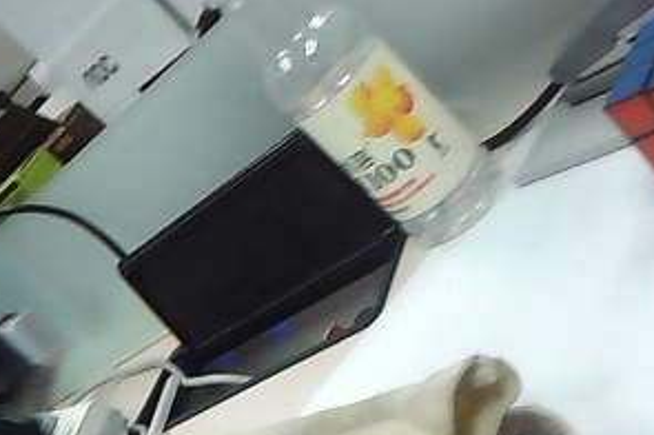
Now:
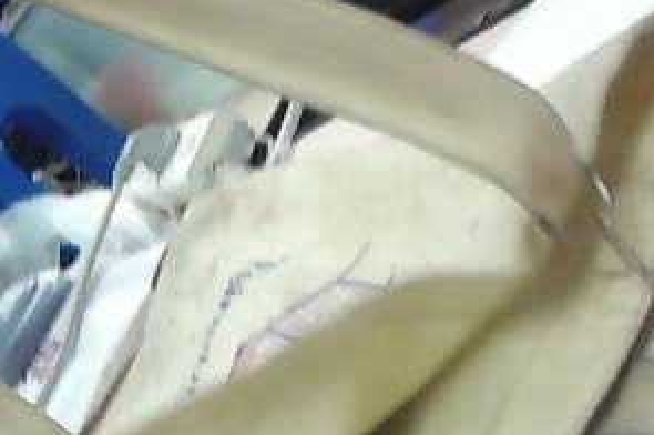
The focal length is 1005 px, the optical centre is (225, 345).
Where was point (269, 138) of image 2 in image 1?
[141, 427]
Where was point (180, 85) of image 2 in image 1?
[60, 370]
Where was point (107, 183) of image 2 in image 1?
out of view
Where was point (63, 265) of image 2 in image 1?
out of view
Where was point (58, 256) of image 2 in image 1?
out of view
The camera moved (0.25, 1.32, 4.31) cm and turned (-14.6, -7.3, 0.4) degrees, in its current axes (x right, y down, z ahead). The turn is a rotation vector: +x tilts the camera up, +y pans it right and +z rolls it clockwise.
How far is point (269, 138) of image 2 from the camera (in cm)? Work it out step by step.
In image 1: (141, 427)
Lens distortion: small
Corrected for the turn = (141, 427) rotated by (14.6, 7.3, -0.4) degrees = (269, 169)
Parallax in y = 169 − 138 = 31 px
Pixels from centre = 169 − 345 = -176 px
Depth = (focal length × move down − pixels from centre × move ahead) ÷ parallax = (1005 × 1.32 − (-176) × 4.31) ÷ 31 = (1326.6 − (-758.56)) ÷ 31 = 2085.16 ÷ 31 = 67.3 cm
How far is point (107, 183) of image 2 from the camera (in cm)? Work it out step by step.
In image 1: out of view, so can't triangulate
Depth ≈ 99.3 cm
